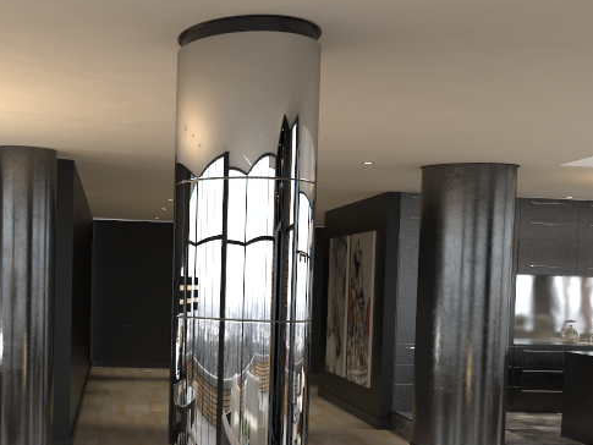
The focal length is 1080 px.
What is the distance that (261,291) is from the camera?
4472 mm

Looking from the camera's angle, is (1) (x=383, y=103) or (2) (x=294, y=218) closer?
(2) (x=294, y=218)

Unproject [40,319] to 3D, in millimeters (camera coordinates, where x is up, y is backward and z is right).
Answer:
(-829, -9175, -2191)

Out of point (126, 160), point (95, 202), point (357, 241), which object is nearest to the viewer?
point (126, 160)

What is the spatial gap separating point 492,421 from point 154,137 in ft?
12.4

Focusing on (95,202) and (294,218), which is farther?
(95,202)

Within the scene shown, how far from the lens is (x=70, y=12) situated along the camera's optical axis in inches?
181

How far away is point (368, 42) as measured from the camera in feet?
16.4

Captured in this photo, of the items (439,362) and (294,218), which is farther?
(439,362)

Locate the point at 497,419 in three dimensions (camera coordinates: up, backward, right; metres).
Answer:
(-1.72, -9.35, 1.76)

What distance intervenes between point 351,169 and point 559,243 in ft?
11.9

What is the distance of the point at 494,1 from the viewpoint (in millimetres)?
4262

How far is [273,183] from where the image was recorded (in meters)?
4.50

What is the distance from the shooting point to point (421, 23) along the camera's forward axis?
15.2 feet

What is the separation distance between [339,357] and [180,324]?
989 cm

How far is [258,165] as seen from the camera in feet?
14.8

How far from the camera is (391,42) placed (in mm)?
4981

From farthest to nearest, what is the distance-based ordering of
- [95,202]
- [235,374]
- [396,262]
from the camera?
[95,202] → [396,262] → [235,374]

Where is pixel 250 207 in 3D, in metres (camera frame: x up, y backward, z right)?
(0.06, -4.50, -0.19)

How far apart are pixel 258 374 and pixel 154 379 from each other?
44.4 feet

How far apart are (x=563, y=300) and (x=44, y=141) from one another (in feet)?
23.7

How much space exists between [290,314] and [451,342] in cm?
517

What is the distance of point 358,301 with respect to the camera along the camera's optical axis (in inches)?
531
